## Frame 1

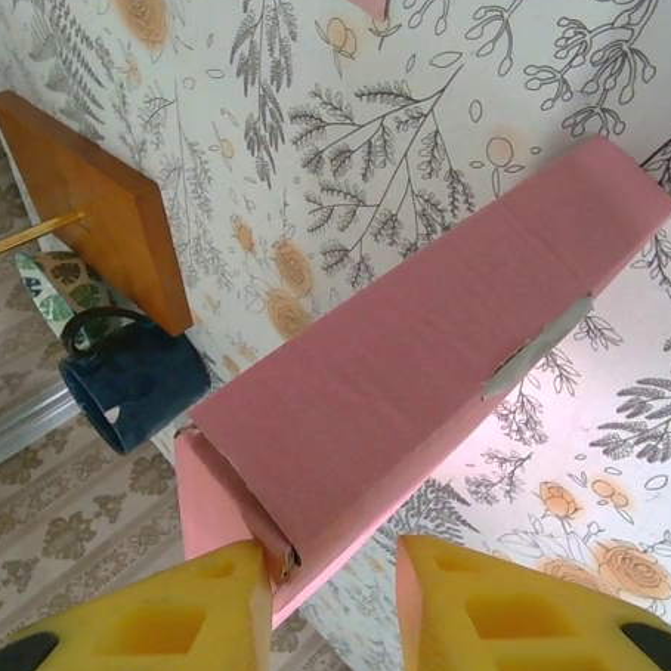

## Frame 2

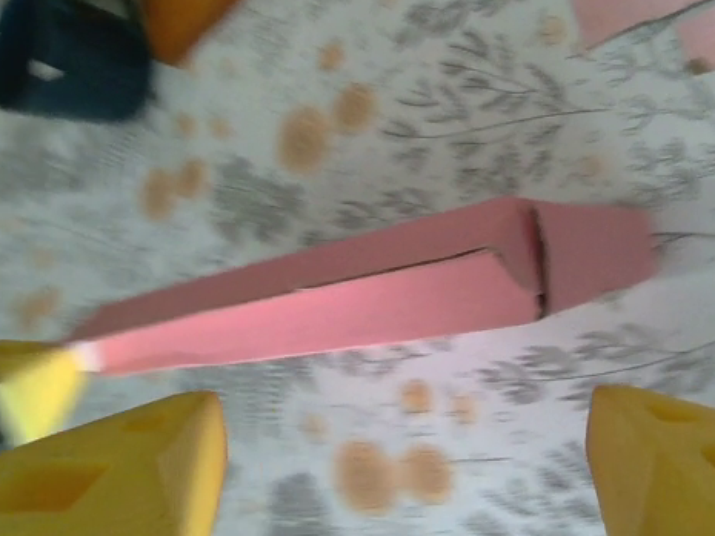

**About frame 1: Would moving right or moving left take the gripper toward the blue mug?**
left

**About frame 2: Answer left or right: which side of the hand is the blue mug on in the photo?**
left

